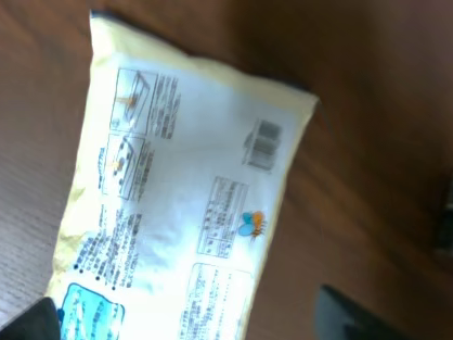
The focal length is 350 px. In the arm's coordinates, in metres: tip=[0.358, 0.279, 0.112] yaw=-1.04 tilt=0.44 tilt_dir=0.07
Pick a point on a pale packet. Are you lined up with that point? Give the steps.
Pale packet: at (171, 206)
Where the gripper would land: (142, 251)
Offset right in the image ≈ 0.016 m
Offset up in the image ≈ 0.024 m
Image right, in the arm's axes = (cos(yaw), sin(yaw)) = (cos(-1.04), sin(-1.04)) = (0.506, -0.862)
Image up, in the arm's axes = (-sin(yaw), cos(yaw)) = (0.862, 0.506)
Move = offset right × image right + offset up × image up = 0.016 × (0.506, -0.862) + 0.024 × (0.862, 0.506) = (0.029, -0.002) m
New position = tip + move = (0.358, 0.279) + (0.029, -0.002) = (0.387, 0.277) m
Length of the move = √(0.029² + (-0.002)²) = 0.029 m
Lined up (within 0.02 m)? 0.029 ≥ 0.02, so no
